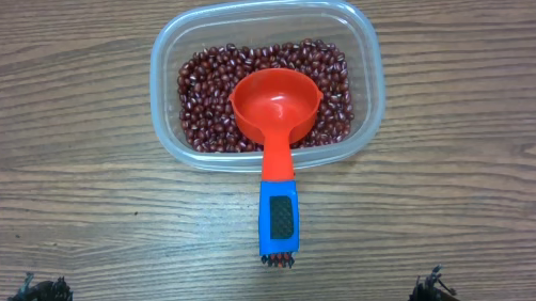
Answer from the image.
- Next, the distance between the orange scoop at x=277, y=96 and the blue handle at x=279, y=205. I need it in mm.
= 114
- Along its longest axis, how long is the blue handle at x=279, y=205? I need it in mm.
= 42
- For a two-finger grasp, how wide is the blue handle at x=279, y=205? I need it in mm.
= 22
- Which one is less deep in the scene, the blue handle at x=279, y=205 or the bowl at x=255, y=24?
= blue handle
